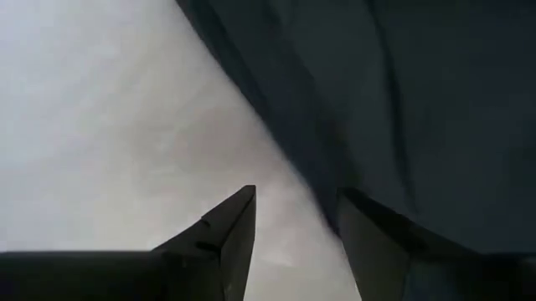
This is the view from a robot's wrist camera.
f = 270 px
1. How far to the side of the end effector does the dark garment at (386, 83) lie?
0.050 metres right, approximately.
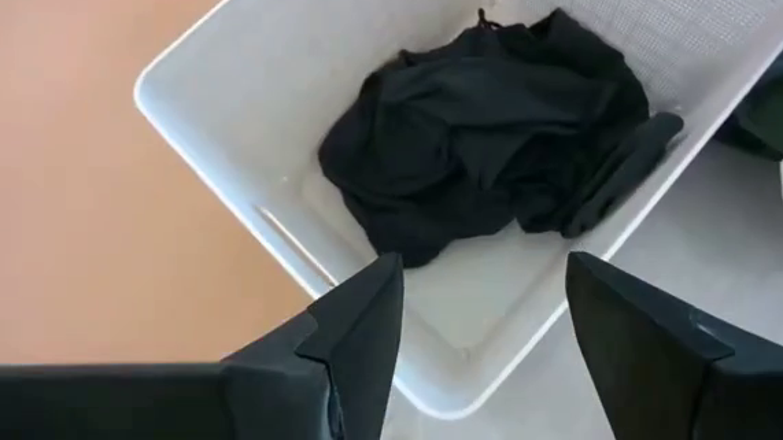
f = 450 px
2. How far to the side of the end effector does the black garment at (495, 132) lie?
0.036 metres right, approximately.
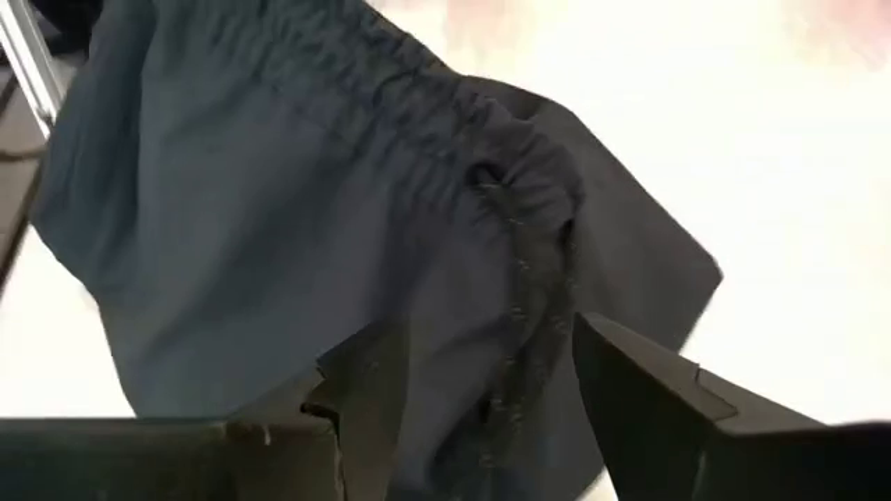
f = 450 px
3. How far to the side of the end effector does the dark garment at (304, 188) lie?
0.075 metres left, approximately.
